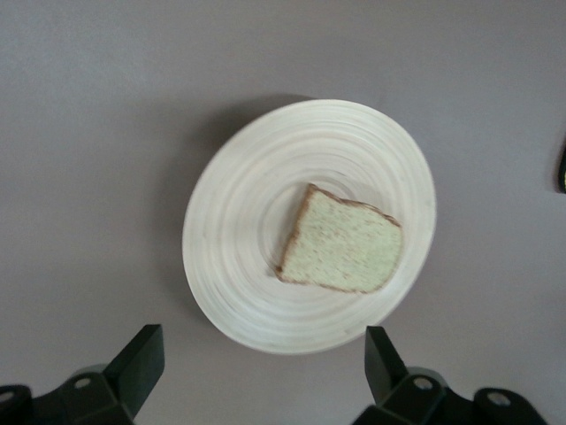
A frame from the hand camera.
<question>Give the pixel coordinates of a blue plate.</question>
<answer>no blue plate in this image</answer>
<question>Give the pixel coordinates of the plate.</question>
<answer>x=240, y=238</answer>
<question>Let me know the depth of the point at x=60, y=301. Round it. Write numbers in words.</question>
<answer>fourteen inches</answer>
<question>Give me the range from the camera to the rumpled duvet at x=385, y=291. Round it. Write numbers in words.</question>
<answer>not in the image</answer>
